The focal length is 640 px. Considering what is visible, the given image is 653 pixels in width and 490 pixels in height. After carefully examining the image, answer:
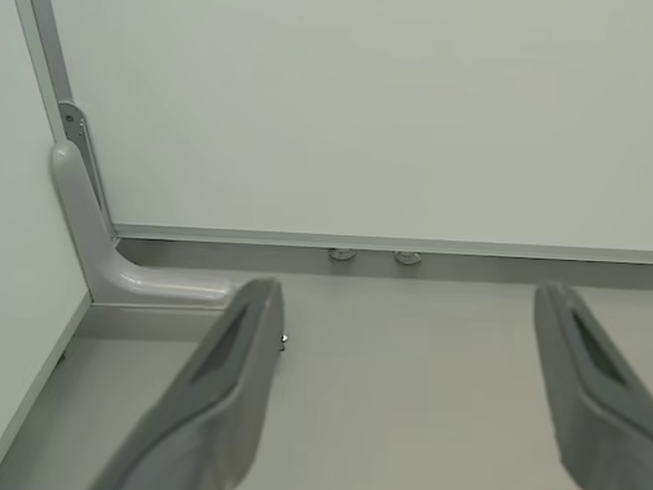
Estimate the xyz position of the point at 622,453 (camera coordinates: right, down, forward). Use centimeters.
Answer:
(3.6, 2.6, 7.3)

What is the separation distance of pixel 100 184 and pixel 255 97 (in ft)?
0.748

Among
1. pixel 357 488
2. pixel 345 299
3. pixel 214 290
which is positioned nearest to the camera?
pixel 357 488

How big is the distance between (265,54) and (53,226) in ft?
0.901

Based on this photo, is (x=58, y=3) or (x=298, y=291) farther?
(x=298, y=291)

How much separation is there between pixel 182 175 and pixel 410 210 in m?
0.278

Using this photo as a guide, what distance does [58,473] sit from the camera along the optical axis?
63.3 centimetres

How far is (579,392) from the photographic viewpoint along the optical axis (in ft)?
0.269

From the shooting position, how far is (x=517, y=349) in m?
0.753

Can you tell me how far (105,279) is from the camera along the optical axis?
27.68 inches

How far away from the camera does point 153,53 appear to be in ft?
2.274

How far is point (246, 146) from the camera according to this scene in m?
0.750

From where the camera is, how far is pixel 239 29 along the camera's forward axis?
26.37 inches

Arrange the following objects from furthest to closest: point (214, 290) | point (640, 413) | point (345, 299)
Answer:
point (345, 299)
point (214, 290)
point (640, 413)

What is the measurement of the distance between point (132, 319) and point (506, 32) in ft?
1.805

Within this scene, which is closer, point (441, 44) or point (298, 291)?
point (441, 44)

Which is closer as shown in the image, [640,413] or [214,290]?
[640,413]

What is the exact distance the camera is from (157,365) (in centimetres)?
74.5

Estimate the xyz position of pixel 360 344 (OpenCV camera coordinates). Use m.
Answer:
(0.043, 0.121, 0.767)

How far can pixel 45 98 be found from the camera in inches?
24.14

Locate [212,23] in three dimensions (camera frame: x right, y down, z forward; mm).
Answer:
(-114, -226, 669)

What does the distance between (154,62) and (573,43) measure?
444 millimetres

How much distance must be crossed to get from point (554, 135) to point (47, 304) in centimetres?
56.4
